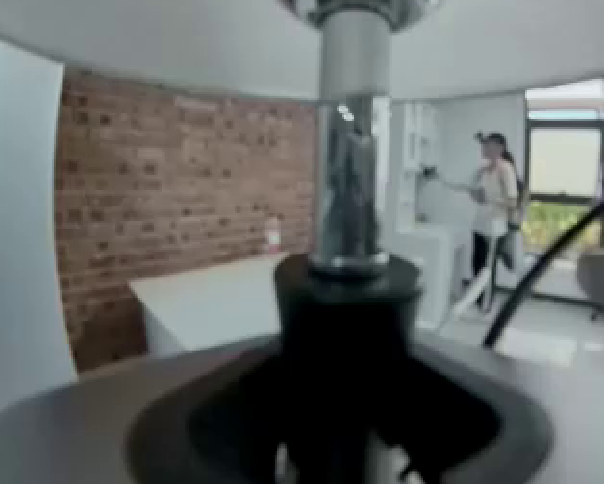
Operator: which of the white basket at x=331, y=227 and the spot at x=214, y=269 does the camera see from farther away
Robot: Not in this picture.
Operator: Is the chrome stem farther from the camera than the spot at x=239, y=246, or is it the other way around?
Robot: The spot at x=239, y=246.
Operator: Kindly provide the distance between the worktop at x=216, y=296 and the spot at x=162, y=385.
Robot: Around 921 mm.
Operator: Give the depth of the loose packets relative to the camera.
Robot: Loose packets not found.
